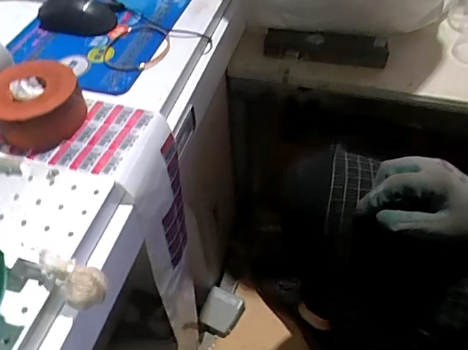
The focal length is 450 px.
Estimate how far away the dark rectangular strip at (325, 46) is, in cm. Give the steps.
Edge pixels: (264, 43), (388, 53)
Physical size ≈ 22.1 cm
Size in pixels = √((388 - 264)² + (53 - 43)²) = 124 px
Depth = focal length · physical size / size in pixels = 450 · 22.1 / 124 = 80.2 cm
